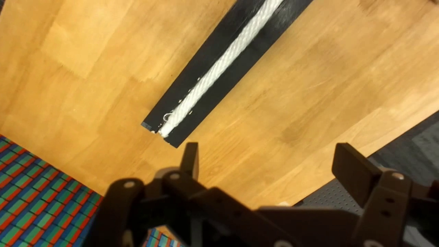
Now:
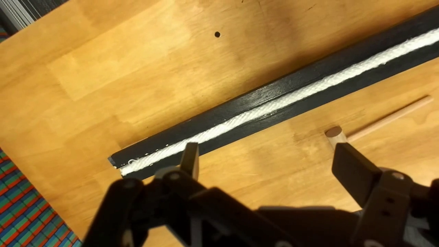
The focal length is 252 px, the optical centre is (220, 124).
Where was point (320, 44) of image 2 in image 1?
out of view
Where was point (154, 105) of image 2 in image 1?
[168, 43]
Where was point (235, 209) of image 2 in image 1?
on the gripper
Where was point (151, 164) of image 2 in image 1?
[189, 111]
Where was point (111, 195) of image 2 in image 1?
on the gripper
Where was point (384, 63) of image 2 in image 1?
out of view
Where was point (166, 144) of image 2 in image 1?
[198, 78]
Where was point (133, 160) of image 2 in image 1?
[168, 114]
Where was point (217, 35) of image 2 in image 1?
out of view
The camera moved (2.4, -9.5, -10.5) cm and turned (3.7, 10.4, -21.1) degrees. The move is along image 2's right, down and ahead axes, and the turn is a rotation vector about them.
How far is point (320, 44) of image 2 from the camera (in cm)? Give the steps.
In image 1: out of view, so can't triangulate
Depth ≈ 41.4 cm
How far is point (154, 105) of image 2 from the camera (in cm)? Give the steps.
In image 1: (168, 43)
Lens distortion: small
With the camera's turn undone = (168, 43) rotated by (-3.7, -10.4, 21.1) degrees = (152, 35)
Parallax in y = 35 - 105 = -70 px
Pixels from centre = 35 - 124 = -89 px
Depth = (focal length * move down - pixels from centre * move ahead) / parallax = (252 * (-9.5) - (-89) * (-10.5)) / (-70) = (-2394 - 934.5) / (-70) = -3328.5 / (-70) = 47.5 cm
